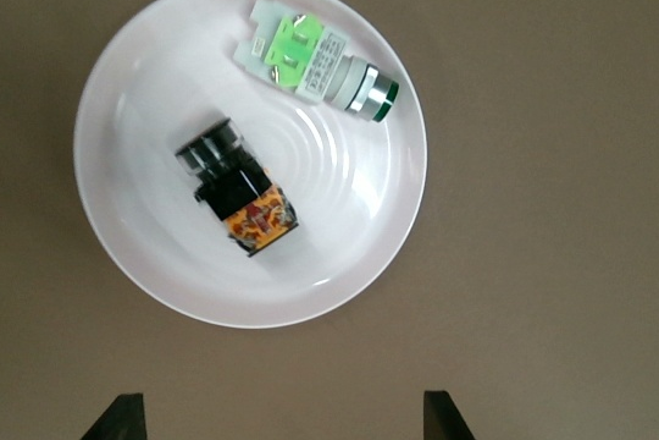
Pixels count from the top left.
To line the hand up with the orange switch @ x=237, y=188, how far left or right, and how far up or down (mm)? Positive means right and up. (-27, 70)
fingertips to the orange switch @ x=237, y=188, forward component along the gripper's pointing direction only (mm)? 83
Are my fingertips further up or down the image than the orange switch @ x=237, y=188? down
